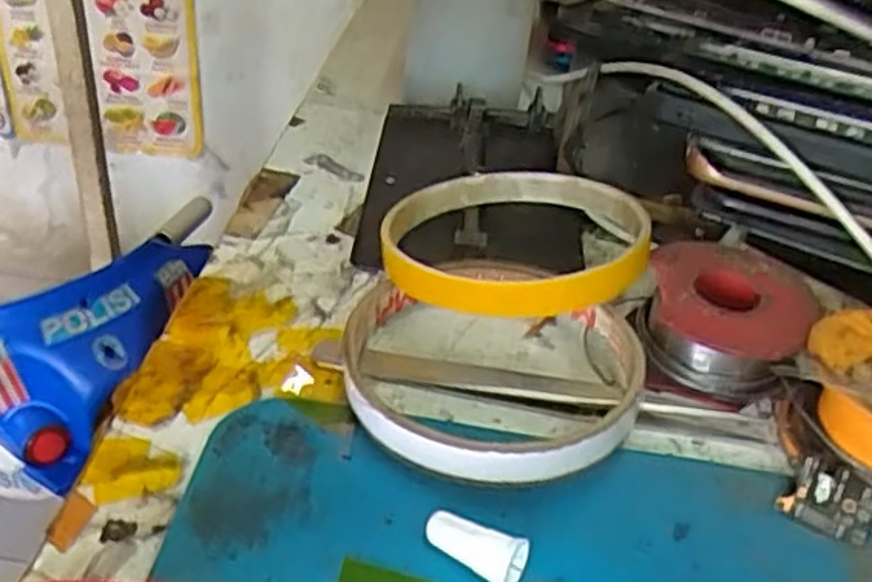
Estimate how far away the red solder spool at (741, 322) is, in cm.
25.7
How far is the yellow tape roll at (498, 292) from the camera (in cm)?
27.4
